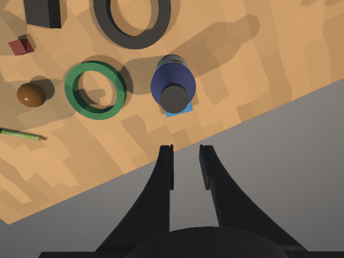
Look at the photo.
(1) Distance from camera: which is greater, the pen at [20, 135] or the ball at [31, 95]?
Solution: the pen
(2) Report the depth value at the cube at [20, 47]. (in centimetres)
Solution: ~30.6 cm
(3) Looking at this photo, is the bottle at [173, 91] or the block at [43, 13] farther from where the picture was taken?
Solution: the block
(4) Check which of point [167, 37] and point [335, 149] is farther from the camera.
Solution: point [335, 149]
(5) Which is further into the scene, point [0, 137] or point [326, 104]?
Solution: point [326, 104]
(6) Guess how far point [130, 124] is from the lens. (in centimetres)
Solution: ~39.1 cm
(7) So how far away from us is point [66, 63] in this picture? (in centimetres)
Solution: ~33.7 cm
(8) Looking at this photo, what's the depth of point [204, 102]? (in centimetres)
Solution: ~37.2 cm
